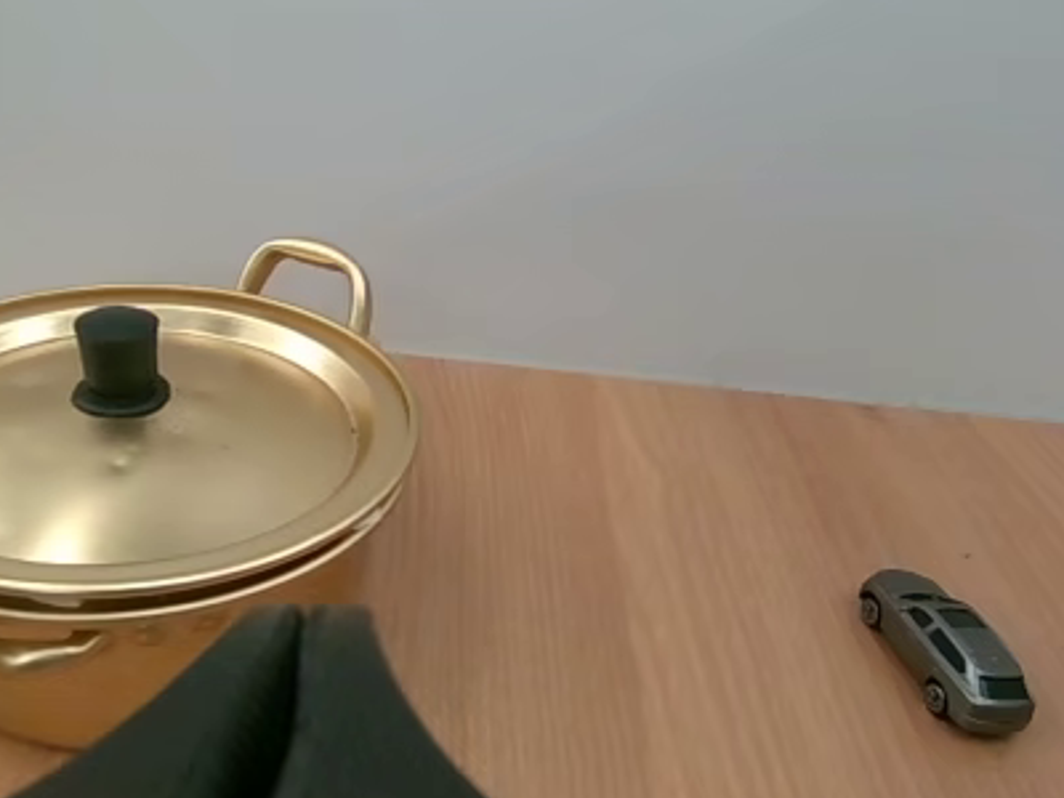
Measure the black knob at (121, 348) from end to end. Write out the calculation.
Real size: about 3.0 cm
Endpoints: (121, 307), (121, 416)
Size in pixels = 416 - 307 = 109 px
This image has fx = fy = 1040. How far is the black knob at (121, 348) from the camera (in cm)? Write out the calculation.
Depth = focal length * real size / size in pixels = 1040 * 3.0 / 109 = 28.6 cm
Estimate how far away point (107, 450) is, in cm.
27.2
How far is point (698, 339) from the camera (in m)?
0.49
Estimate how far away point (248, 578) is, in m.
0.24
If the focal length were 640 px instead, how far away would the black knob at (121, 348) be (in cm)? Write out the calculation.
Depth = focal length * real size / size in pixels = 640 * 3.0 / 109 = 17.6 cm
